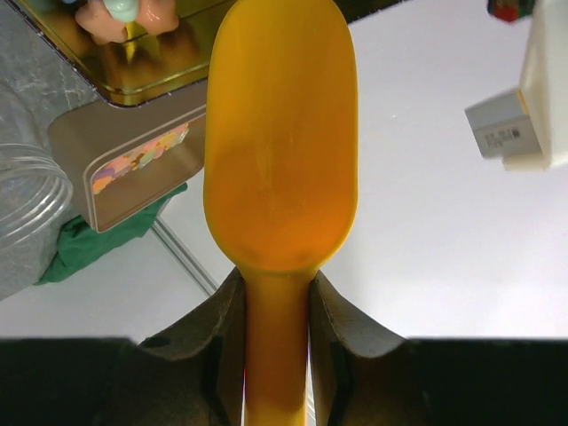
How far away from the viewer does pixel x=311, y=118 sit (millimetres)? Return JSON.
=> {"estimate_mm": 119}
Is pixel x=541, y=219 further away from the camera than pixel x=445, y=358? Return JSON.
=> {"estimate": true}
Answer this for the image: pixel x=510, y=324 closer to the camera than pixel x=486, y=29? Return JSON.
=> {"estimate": false}
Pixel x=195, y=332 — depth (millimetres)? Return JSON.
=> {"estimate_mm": 73}
